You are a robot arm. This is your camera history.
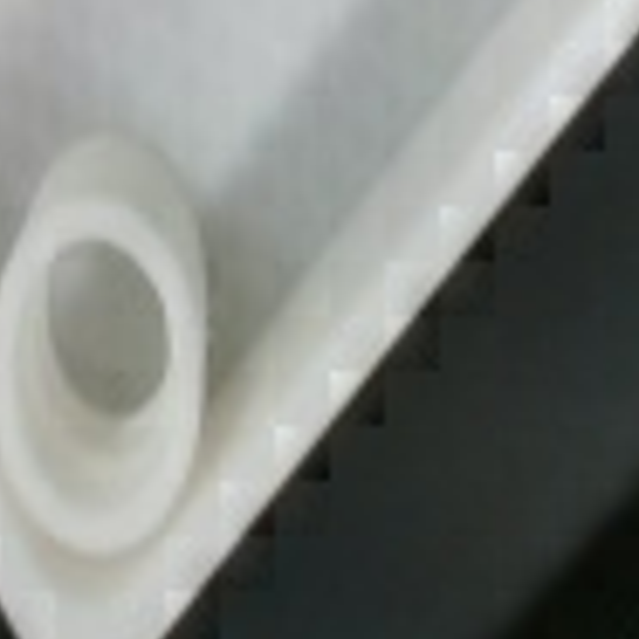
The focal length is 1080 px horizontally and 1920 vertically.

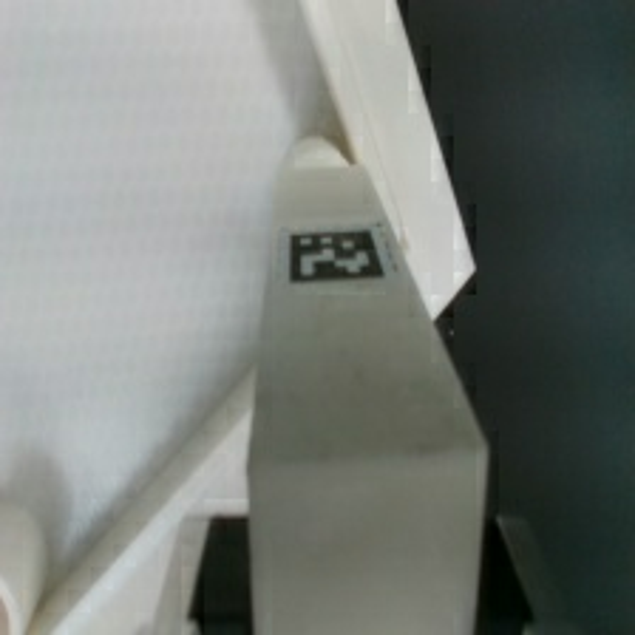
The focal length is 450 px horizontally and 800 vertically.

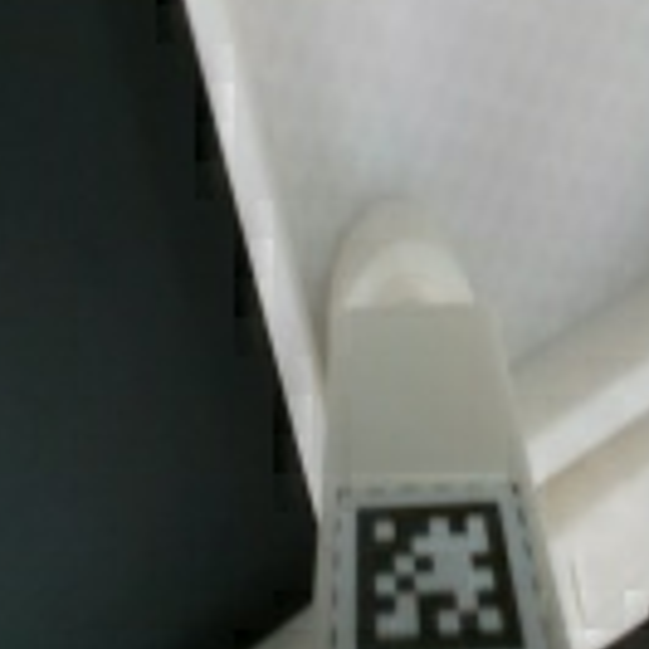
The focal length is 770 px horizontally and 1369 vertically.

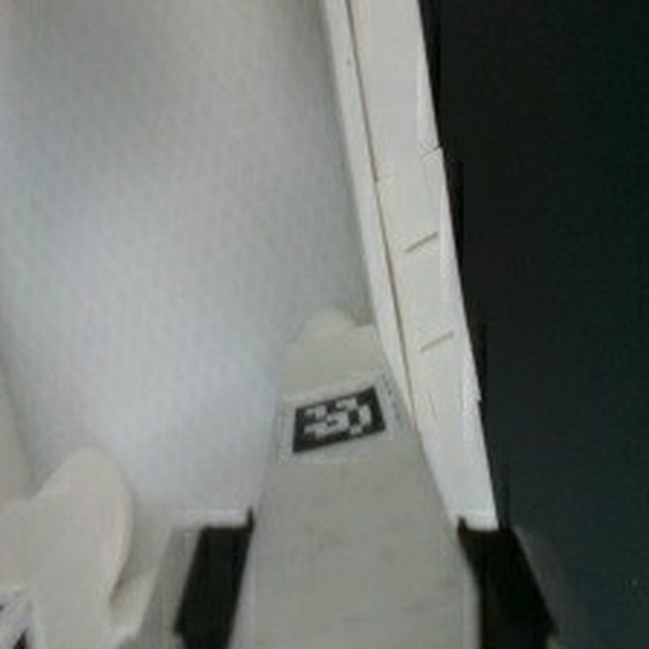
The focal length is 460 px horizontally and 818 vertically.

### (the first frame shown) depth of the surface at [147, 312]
0.19 meters

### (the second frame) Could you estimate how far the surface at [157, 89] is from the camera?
0.17 meters

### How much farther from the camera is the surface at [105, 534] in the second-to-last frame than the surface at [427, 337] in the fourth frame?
0.05 meters

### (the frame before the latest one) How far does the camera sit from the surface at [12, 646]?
0.20 meters

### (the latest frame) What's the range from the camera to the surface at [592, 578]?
0.19 meters

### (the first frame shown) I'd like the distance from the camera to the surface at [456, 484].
0.20 meters

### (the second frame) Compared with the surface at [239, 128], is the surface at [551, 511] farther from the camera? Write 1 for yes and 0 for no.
1

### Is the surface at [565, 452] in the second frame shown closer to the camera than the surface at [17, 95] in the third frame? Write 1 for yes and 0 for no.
0

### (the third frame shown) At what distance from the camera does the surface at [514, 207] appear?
0.19 meters

